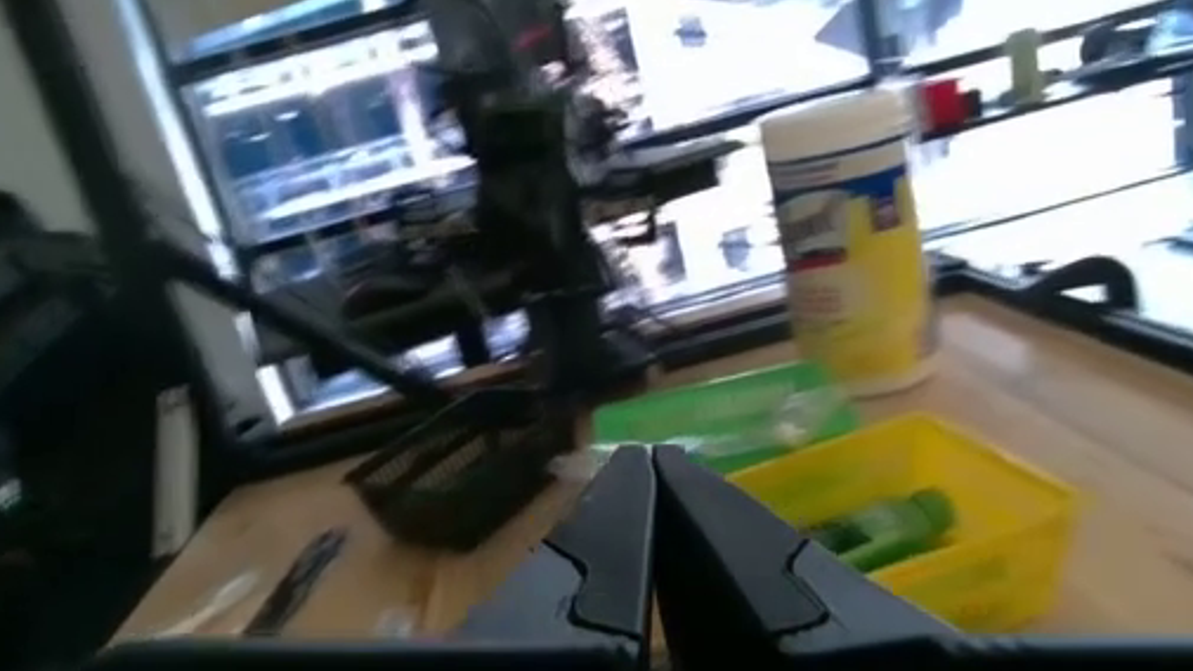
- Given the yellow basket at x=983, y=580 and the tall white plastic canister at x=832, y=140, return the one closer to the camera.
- The yellow basket
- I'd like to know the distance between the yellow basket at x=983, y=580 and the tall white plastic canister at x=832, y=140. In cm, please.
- 31.1 cm
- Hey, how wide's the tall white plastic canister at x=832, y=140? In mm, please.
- 93 mm
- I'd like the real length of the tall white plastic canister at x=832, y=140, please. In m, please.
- 0.211 m
